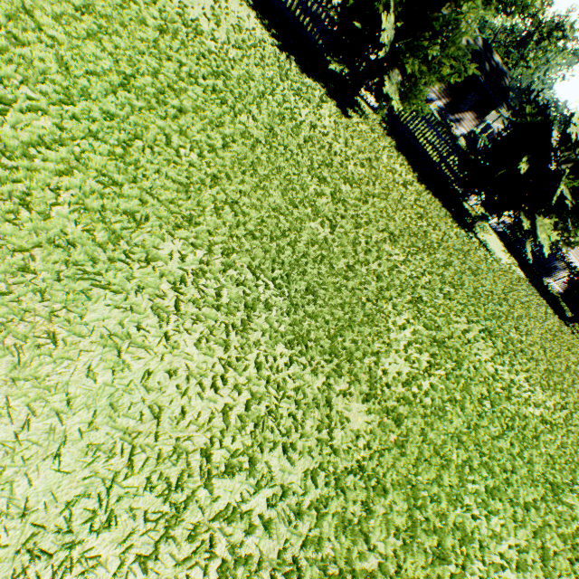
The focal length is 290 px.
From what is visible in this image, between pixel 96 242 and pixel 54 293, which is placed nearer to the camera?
pixel 54 293

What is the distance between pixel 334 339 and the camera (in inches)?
144

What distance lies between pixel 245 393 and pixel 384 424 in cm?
188

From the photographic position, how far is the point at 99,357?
2.14 metres

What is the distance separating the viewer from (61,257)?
7.38 ft

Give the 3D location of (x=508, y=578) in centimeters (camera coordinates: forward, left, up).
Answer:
(350, -265, -349)

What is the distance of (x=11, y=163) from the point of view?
243 centimetres

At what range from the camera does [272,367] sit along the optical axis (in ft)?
9.68

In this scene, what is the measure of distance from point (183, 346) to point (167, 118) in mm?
3113

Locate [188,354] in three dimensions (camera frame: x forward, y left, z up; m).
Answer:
(2.51, 0.88, -0.56)

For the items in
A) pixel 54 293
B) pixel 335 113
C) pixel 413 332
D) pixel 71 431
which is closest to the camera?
pixel 71 431

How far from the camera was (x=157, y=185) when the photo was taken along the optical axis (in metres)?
3.22

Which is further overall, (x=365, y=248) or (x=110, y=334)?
(x=365, y=248)

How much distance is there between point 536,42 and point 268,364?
223 feet

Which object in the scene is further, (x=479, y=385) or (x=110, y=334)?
(x=479, y=385)

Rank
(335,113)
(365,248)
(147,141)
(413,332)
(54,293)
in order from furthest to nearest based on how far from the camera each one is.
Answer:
(335,113) → (365,248) → (413,332) → (147,141) → (54,293)

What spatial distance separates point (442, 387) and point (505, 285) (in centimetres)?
852

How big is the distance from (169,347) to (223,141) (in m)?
3.26

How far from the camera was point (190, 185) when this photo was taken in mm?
3479

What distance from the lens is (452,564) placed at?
3.18 m

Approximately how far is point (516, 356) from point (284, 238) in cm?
746

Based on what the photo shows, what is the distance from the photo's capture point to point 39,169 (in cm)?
249

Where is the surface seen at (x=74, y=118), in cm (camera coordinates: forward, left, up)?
(300, 223, 178)
